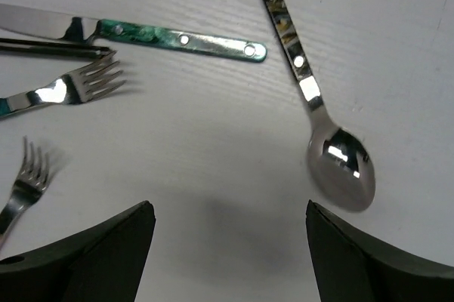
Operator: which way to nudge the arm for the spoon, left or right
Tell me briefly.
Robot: Confirmed: right.
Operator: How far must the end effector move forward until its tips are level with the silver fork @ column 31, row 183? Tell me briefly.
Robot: The silver fork @ column 31, row 183 is 2.4 in ahead.
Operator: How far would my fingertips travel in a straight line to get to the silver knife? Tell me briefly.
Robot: About 8.0 in from the silver knife.
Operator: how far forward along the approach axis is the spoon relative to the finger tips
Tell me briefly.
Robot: 1.9 in in the pointing direction.
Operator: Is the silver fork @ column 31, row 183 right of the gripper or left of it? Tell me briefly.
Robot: That's left.
